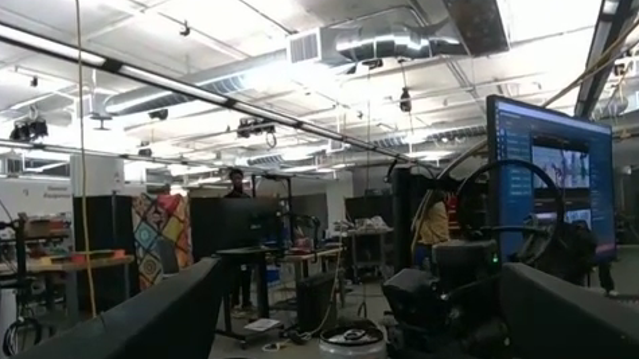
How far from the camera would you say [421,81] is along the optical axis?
5.27 m

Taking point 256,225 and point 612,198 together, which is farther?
point 256,225

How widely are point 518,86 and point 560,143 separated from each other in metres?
4.62

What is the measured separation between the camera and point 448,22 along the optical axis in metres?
3.77

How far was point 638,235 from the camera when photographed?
15.262 ft

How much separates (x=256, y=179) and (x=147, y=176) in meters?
1.35

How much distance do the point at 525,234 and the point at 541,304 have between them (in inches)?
21.81

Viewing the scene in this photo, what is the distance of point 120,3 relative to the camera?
3445 mm

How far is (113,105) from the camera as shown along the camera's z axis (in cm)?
489.9

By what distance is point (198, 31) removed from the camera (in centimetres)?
390.6

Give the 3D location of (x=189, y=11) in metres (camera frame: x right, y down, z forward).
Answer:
(-1.063, -1.365, 3.622)

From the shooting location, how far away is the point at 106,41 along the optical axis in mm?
3901

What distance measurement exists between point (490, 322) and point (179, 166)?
17.692 ft

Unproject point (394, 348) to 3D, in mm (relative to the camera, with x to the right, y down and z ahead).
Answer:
(67, 151, 378)

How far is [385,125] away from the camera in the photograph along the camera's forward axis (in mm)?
5594

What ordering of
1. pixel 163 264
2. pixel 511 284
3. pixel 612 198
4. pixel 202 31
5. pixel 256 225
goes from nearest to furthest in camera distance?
pixel 511 284 < pixel 612 198 < pixel 202 31 < pixel 256 225 < pixel 163 264

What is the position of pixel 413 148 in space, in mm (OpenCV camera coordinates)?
(1205, -390, 5607)

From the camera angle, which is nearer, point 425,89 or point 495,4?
point 495,4

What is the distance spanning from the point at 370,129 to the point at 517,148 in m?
4.64

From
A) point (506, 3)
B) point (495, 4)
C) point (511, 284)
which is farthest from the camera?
point (506, 3)

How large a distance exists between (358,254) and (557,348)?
209.74 inches

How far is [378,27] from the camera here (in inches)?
146.33

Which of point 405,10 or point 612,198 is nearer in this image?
point 612,198
